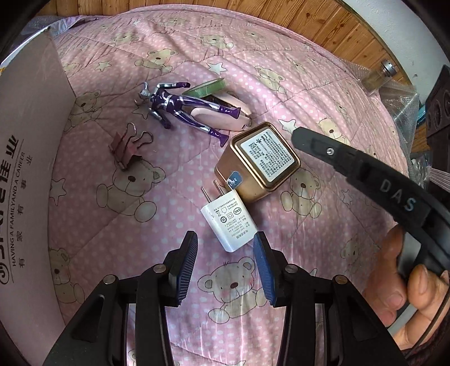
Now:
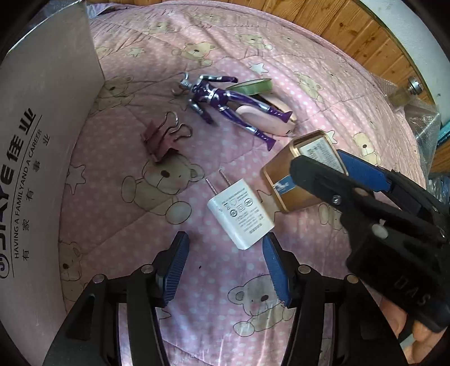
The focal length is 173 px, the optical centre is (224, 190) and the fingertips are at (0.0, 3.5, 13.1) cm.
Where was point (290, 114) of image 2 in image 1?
[239, 110]
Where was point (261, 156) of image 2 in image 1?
[217, 152]
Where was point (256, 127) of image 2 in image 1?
[209, 126]
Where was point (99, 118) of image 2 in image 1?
[73, 133]
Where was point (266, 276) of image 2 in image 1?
[232, 264]
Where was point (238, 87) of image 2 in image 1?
[193, 91]
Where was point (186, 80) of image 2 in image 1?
[145, 90]
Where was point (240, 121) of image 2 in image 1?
[193, 122]
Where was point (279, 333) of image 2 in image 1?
[256, 320]
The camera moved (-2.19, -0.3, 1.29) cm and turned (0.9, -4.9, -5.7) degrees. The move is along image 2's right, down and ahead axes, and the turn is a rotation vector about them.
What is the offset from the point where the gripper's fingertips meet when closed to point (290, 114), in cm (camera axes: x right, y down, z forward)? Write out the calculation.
In image 1: (239, 110)
Lens distortion: too large to triangulate
Depth ≈ 12.4 cm
Right of the camera ≈ 5.4 cm
Down from the camera ≈ -6.3 cm
From the fingertips = (right, down, depth) - fingertips = (5.4, -6.3, 12.4) - (0.0, 3.5, 13.1) = (5.4, -9.8, -0.7) cm
Would closing now pinch that exact spot? no
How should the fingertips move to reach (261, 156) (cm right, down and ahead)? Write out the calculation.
In image 1: (217, 152)
Lens distortion: small
Corrected for the turn = (217, 152) rotated by (-0.9, 4.9, 5.7) degrees = (235, 155)
Parallax in x = 235 - 261 = -26 px
Pixels from centre = 235 - 224 = 11 px
Depth = (focal length · move right - pixels from centre · move ahead) / parallax = (173 · (-2.19) - 11 · 1.29) / (-26) = (-378.87 - 14.19) / (-26) = -393.06 / (-26) = 15.1 cm
Right of the camera = (x - centre x) · depth / focal length = (261 - 224) · 15.1 / 173 = 3.2 cm
Down from the camera = (y - centre y) · depth / focal length = (156 - 190) · 15.1 / 173 = -3.0 cm
From the fingertips = (right, down, depth) - fingertips = (3.2, -3.0, 15.1) - (0.0, 3.5, 13.1) = (3.2, -6.5, 2.0) cm
Would closing now pinch that exact spot? no
